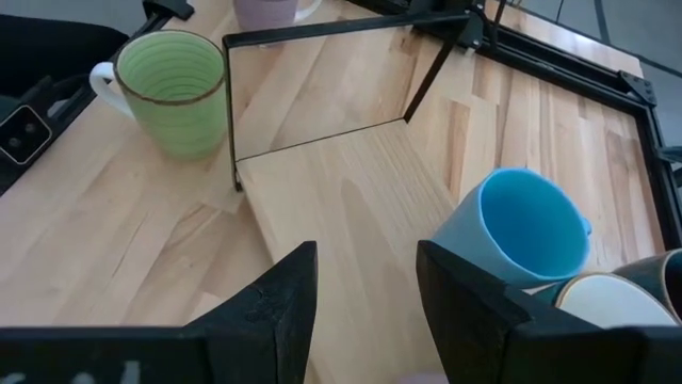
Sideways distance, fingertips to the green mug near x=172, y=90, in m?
left 0.17
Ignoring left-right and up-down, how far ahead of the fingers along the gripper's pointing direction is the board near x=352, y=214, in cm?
20
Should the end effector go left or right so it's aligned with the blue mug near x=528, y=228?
right
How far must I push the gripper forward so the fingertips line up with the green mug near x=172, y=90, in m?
0.25
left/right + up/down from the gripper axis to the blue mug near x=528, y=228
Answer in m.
right 0.16, down 0.08
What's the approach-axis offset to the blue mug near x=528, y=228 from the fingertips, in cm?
18
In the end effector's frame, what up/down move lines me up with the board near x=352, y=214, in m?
down 0.08
